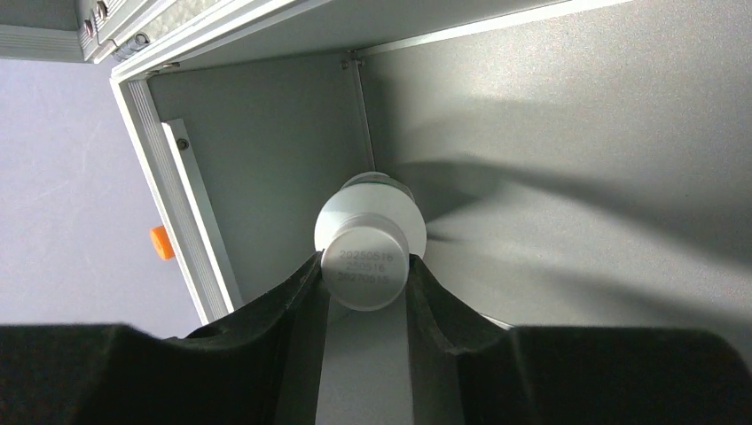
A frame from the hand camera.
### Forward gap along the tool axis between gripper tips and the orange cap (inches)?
3.7 inches

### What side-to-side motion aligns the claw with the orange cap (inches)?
left by 7.0 inches

